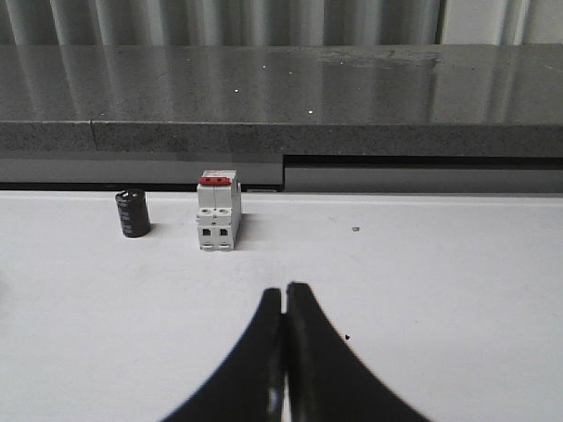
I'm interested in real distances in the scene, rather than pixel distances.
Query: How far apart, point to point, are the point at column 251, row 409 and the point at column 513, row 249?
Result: approx 46.9 cm
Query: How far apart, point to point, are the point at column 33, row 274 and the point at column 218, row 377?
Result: approx 43.5 cm
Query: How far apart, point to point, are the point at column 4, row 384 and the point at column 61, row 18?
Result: approx 90.7 cm
